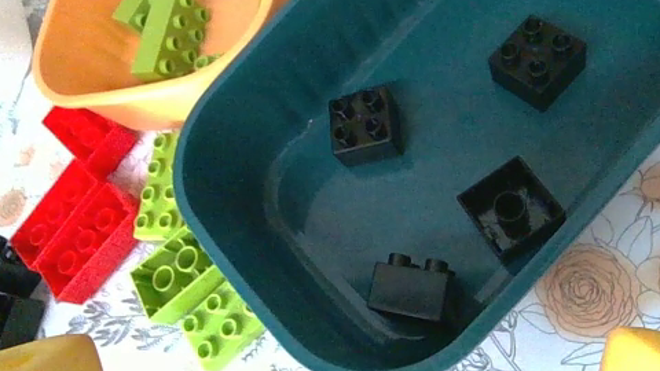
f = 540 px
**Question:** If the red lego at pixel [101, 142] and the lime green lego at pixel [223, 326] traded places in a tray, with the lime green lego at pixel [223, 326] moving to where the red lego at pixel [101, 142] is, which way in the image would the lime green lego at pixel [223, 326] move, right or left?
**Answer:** left

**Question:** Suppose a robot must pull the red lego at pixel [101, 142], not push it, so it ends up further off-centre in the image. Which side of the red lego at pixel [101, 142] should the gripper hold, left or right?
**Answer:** left

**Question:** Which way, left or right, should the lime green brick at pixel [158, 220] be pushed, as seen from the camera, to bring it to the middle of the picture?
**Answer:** right

